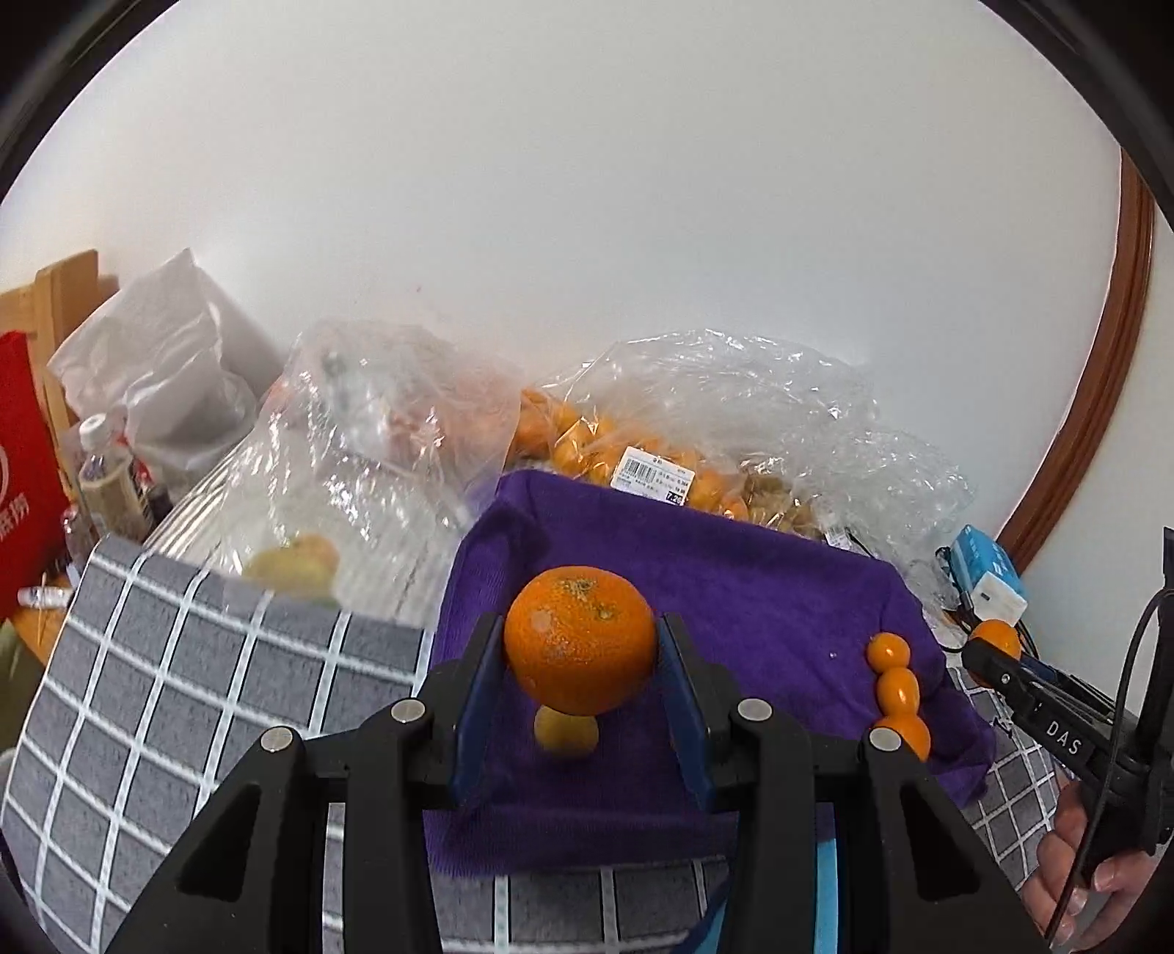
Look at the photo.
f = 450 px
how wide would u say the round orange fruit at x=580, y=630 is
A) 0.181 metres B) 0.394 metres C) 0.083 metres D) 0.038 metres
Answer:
D) 0.038 metres
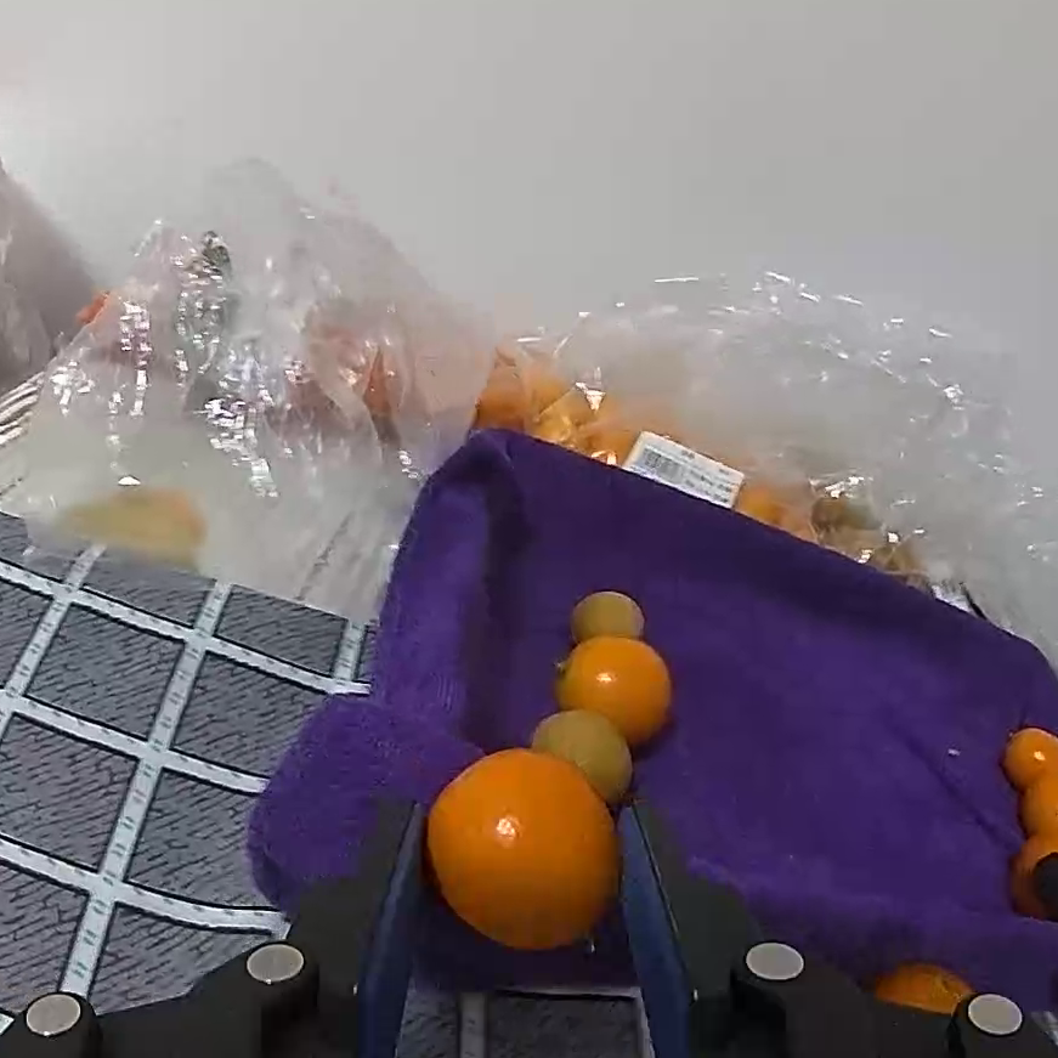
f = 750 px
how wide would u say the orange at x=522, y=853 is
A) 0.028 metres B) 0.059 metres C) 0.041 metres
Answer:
A) 0.028 metres
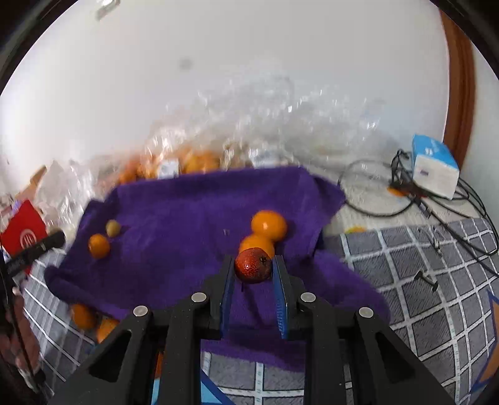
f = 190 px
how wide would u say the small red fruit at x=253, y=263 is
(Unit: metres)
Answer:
0.021 metres
